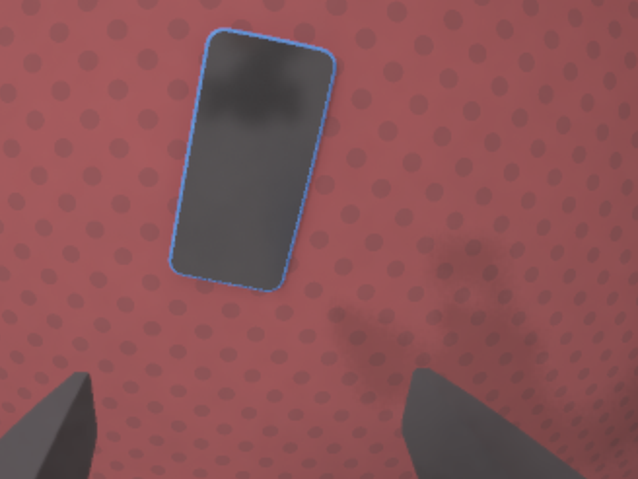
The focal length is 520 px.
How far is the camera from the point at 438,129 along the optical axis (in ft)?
1.02

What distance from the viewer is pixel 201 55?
0.907 feet

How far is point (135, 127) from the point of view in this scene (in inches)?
11.26

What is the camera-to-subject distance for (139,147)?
0.953 feet

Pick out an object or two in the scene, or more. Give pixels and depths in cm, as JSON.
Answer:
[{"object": "phone", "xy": [249, 158], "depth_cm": 29.5}]

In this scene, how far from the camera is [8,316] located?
319 millimetres

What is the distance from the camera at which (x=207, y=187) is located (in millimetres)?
298

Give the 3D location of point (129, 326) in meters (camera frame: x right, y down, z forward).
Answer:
(-0.128, 0.060, 0.334)

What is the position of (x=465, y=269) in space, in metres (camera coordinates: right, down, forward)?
(0.102, 0.020, 0.351)

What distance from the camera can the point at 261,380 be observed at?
0.36 m

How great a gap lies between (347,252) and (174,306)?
0.391ft

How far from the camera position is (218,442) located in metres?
0.38
